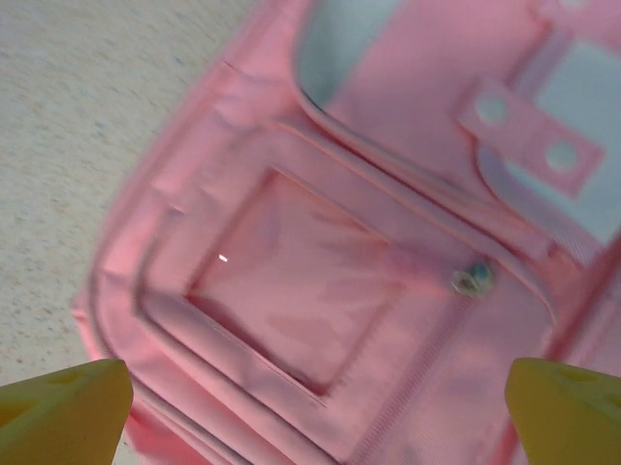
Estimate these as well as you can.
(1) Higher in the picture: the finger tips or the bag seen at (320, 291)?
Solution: The bag seen at (320, 291)
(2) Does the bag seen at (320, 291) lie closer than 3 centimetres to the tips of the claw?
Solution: No
